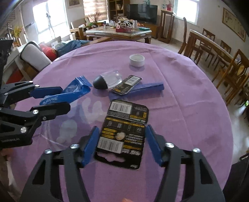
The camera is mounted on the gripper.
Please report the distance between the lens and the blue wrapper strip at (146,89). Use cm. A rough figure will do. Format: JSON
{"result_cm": 16}

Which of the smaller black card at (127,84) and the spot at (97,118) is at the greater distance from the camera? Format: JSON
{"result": "smaller black card at (127,84)"}

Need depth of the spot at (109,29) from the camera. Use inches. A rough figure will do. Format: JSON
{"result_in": 63}

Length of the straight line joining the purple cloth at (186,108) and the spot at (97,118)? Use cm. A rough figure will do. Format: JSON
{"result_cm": 15}

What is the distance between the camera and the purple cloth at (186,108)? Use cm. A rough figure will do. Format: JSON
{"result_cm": 15}

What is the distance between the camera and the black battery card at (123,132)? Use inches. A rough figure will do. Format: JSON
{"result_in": 5}

